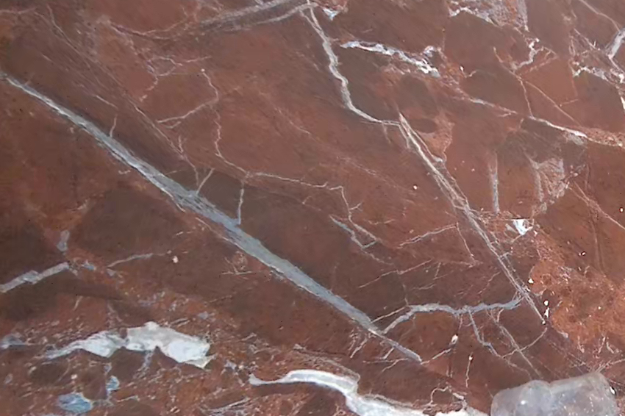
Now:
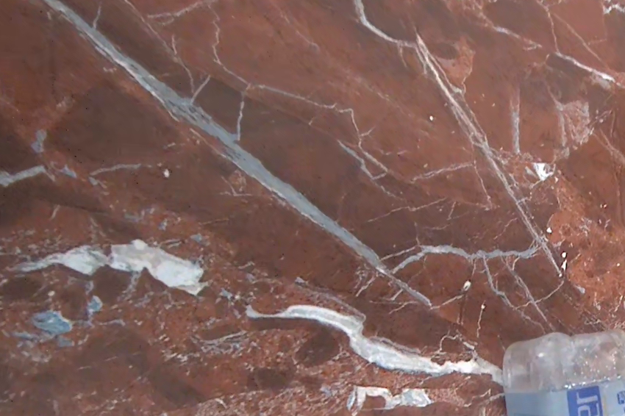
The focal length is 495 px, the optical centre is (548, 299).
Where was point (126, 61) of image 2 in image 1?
[139, 163]
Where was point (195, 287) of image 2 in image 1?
[202, 360]
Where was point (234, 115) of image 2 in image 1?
[235, 201]
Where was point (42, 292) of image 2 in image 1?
[66, 376]
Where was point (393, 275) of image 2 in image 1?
[384, 335]
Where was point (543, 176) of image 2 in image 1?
[523, 231]
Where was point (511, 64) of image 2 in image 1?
[488, 131]
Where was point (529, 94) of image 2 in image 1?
[506, 157]
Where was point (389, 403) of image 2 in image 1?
out of view
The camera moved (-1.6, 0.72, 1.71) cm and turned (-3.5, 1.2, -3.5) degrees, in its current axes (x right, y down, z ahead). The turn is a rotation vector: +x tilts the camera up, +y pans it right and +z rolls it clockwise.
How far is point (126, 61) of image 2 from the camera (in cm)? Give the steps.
Same point in image 1: (139, 163)
Lens distortion: small, but non-square pixels can throw off triangulation
Estimated depth: about 20.3 cm
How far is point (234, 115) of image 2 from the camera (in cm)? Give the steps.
Same point in image 1: (235, 201)
Lens distortion: small, but non-square pixels can throw off triangulation
Estimated depth: about 21.8 cm
